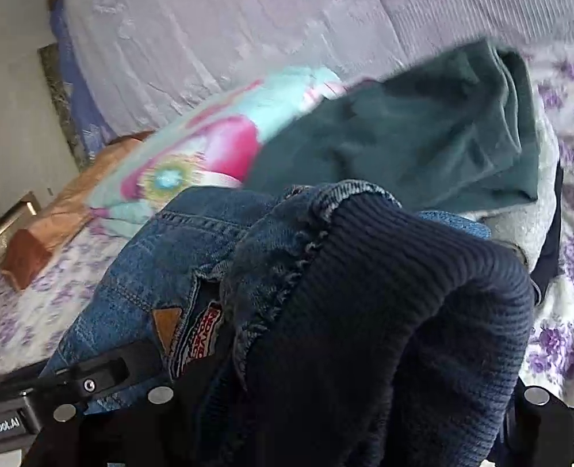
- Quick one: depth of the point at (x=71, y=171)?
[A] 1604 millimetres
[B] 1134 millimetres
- A
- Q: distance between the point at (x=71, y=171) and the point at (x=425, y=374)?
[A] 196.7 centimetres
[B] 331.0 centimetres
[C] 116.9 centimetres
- A
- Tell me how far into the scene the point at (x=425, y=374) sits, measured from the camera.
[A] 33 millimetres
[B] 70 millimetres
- B
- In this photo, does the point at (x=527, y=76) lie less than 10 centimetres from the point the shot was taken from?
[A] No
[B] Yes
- A
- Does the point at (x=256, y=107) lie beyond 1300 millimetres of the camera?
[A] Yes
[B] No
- B
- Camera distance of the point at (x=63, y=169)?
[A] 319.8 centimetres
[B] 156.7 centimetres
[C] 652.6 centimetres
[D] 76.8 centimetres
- B
